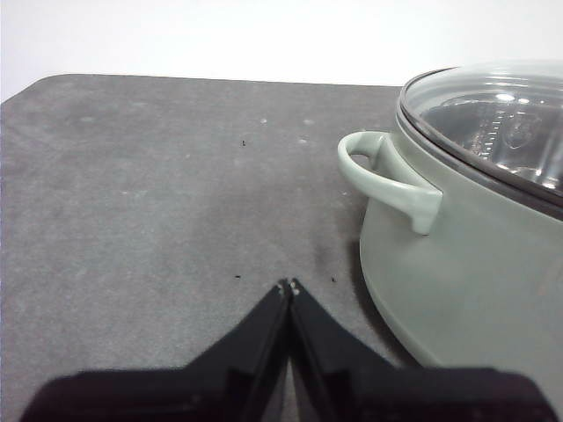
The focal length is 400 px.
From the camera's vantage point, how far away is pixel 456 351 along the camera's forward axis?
0.200 m

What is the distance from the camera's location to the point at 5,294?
277 mm

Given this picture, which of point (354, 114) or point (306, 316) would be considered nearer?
point (306, 316)

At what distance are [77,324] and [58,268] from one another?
6.3cm

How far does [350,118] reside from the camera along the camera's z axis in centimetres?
60.2

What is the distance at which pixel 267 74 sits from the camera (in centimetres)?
74.7

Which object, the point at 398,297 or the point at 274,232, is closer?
the point at 398,297

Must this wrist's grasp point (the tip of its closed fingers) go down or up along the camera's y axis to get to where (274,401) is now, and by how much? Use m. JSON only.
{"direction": "down", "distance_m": 0.021}

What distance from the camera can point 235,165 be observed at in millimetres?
455

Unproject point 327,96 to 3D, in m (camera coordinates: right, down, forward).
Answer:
(0.068, -0.198, 0.685)

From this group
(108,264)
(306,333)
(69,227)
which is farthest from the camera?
(69,227)

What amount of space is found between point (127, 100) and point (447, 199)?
55.8cm

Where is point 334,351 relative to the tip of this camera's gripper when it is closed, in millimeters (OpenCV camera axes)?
(10, 3, -48)

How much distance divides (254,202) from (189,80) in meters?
0.421

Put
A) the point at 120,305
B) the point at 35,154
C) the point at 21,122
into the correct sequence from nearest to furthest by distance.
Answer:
1. the point at 120,305
2. the point at 35,154
3. the point at 21,122

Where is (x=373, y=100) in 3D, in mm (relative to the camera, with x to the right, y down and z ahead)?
(144, -188, 677)

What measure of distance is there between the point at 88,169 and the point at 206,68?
377 mm

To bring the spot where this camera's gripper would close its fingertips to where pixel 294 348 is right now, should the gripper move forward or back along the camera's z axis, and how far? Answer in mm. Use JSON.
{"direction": "back", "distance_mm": 24}

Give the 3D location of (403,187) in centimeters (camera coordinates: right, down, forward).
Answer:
(5.3, -1.1, 18.6)

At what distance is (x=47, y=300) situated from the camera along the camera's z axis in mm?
275

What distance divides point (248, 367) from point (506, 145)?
1.033 feet

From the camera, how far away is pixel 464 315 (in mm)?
191

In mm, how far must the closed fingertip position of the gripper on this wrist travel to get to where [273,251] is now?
201

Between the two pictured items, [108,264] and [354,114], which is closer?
[108,264]

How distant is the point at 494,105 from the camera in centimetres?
30.7

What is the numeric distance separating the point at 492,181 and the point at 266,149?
1.163ft

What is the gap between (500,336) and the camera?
180 mm
